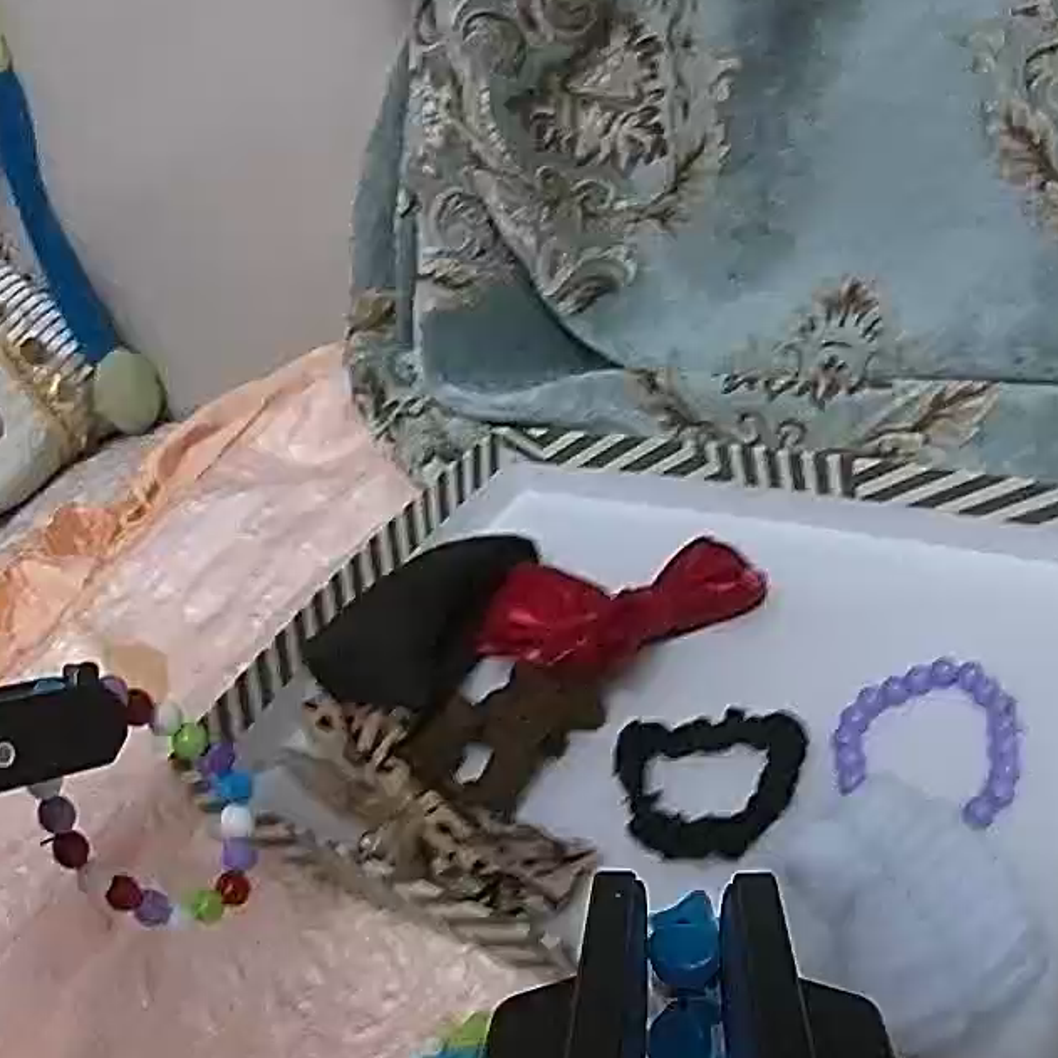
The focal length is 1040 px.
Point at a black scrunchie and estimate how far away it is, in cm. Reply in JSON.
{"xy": [720, 835], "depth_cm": 30.9}
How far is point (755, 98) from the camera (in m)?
0.427
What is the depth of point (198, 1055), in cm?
29.1
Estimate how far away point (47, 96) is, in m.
0.687
